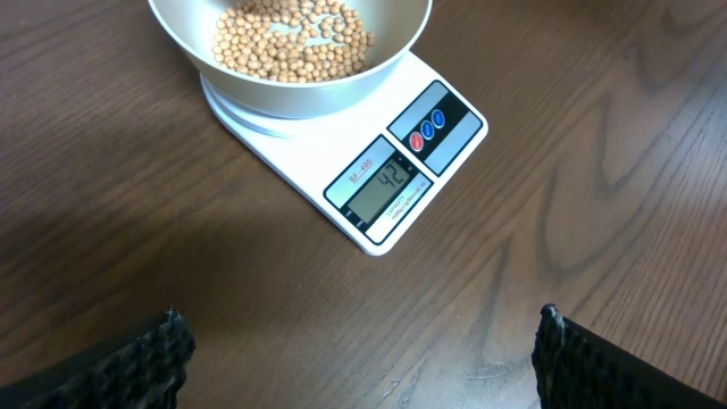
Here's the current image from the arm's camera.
(1) Is the spot at pixel (558, 151) further away from the camera than the spot at pixel (136, 340)? Answer yes or no.
Solution: yes
(2) Which is farther out, the spot at pixel (177, 76) or the spot at pixel (163, 244)?
Solution: spot at pixel (177, 76)
(3) What's the length of the vector from the spot at pixel (63, 92) to the spot at pixel (136, 340), in m? Just the number.
Solution: 0.298
(4) Please compute the straight-line distance between the spot at pixel (177, 76) and the spot at pixel (558, 151). [m] Just the number.
Solution: 0.329
(5) How far away does the spot at pixel (311, 86) sit from the point where this was shot, in m? Just the number.
Solution: 0.191
(6) Could you estimate how far the spot at pixel (490, 139) is from the camera, in m? Just the number.
Solution: 0.319
(7) Judging from the image, how far is the spot at pixel (163, 244) from the spot at pixel (490, 139), in m? Just the number.
Solution: 0.269
